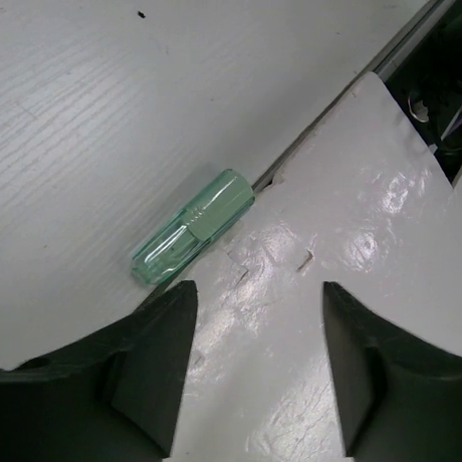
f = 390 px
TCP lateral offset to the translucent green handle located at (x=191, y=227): left 4 cm
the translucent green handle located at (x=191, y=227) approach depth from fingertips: 6 cm
